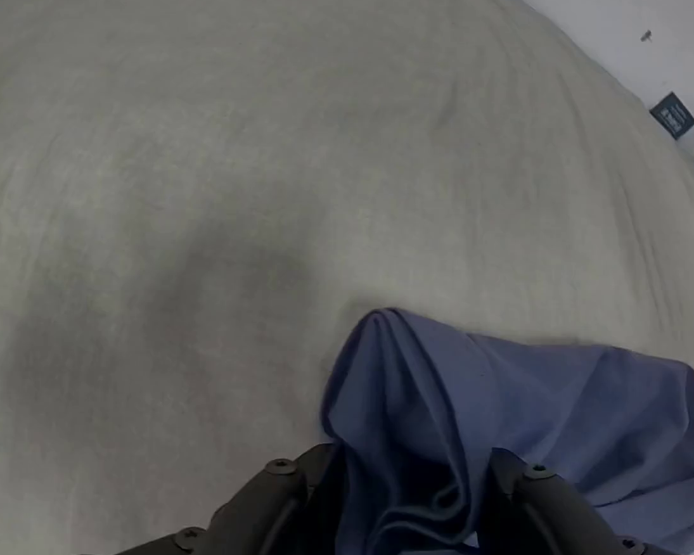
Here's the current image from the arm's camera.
which is deeper the point at (137, 294) or the point at (472, 122)
Answer in a sentence.
The farther one is the point at (472, 122).
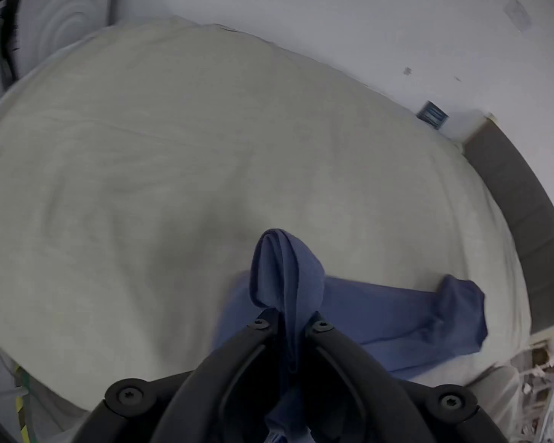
which is deeper the point at (188, 361) or the point at (348, 180)
Answer in a sentence.
The farther one is the point at (348, 180).
